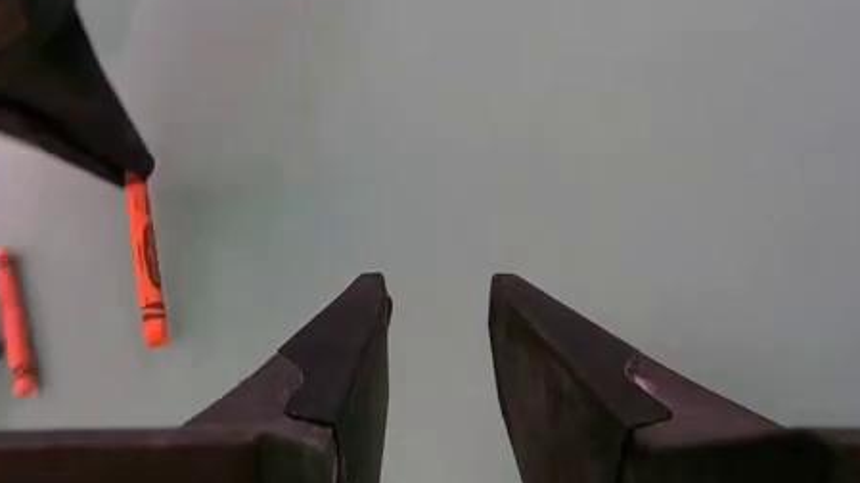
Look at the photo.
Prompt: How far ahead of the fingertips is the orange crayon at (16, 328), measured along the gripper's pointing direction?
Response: about 5 in

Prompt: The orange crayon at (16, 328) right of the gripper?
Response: no

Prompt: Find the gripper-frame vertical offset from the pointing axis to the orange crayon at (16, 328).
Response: down 4 in

